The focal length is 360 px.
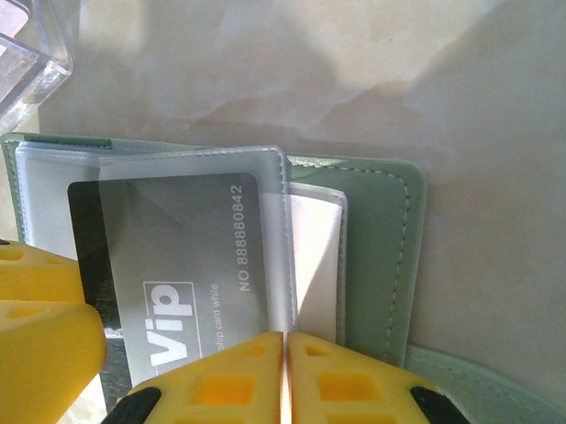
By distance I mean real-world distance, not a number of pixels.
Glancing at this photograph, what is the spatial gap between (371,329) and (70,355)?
67 millimetres

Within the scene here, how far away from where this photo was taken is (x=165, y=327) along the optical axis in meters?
0.099

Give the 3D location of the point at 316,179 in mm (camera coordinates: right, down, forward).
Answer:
(8, -8, 85)

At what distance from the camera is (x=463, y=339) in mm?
76

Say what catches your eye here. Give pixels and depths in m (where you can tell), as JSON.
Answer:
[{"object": "clear plastic sleeve", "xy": [149, 165]}, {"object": "pale green soft card holder", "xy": [386, 248], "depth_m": 0.080}]

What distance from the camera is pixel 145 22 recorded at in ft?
0.355

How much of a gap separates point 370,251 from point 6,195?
175 mm

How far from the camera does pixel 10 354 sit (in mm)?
64

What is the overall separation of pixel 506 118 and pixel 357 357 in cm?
5.5

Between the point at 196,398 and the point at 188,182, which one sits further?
the point at 188,182

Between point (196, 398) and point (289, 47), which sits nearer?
point (196, 398)

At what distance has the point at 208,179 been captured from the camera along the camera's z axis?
88 millimetres

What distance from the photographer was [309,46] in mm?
83

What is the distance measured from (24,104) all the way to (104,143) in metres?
0.058

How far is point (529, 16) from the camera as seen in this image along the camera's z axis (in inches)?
2.45

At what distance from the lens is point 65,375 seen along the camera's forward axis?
75 mm

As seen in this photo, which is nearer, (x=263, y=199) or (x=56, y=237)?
(x=263, y=199)

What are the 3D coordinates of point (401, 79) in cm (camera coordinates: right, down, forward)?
(2.5, -2.8, 7.5)
